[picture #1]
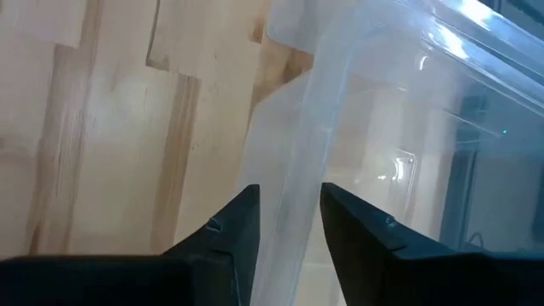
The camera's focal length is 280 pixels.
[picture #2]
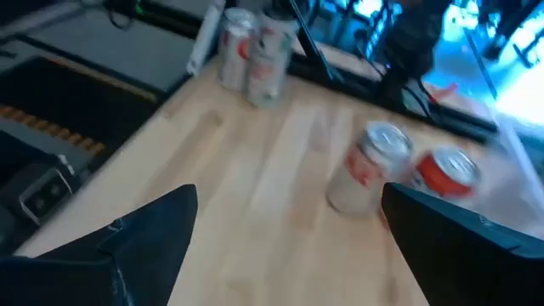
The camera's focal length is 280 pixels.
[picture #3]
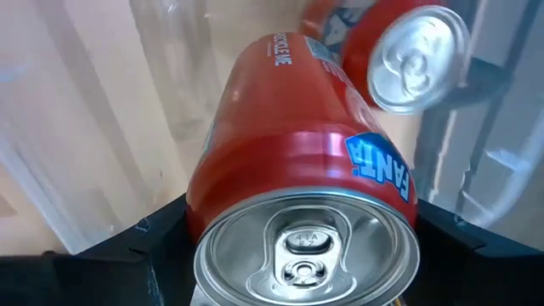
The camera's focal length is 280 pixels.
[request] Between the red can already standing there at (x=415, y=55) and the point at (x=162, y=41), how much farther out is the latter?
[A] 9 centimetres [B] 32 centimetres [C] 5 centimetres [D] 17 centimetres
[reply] A
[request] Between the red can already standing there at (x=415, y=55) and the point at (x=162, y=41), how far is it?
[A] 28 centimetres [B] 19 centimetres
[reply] B
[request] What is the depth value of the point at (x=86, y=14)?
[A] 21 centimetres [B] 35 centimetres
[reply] A
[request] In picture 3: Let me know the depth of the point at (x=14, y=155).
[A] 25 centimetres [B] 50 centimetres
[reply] A
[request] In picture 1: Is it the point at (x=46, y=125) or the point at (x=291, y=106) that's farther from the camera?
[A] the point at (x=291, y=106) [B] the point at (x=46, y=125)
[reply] A
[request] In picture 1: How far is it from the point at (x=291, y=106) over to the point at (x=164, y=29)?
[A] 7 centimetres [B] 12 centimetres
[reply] B
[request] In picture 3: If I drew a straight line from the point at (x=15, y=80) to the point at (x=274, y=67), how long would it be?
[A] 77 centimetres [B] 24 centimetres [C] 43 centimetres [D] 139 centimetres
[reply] B
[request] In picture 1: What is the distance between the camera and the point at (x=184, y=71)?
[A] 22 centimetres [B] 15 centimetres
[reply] A
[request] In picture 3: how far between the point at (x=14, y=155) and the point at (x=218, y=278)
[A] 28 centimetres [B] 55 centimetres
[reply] A
